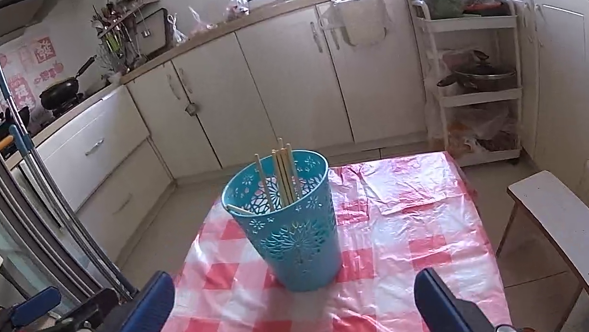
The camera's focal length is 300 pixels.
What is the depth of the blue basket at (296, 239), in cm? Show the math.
True span ≈ 10.9 cm
Edge pixels: (242, 229), (334, 216)
Span in pixels = √((334 - 242)² + (229 - 216)²) = 93 px
Depth = focal length · true span / span in pixels = 300 · 10.9 / 93 = 35.2 cm
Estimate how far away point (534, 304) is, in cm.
56.2
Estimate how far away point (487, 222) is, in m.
0.835
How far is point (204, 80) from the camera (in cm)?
129.8
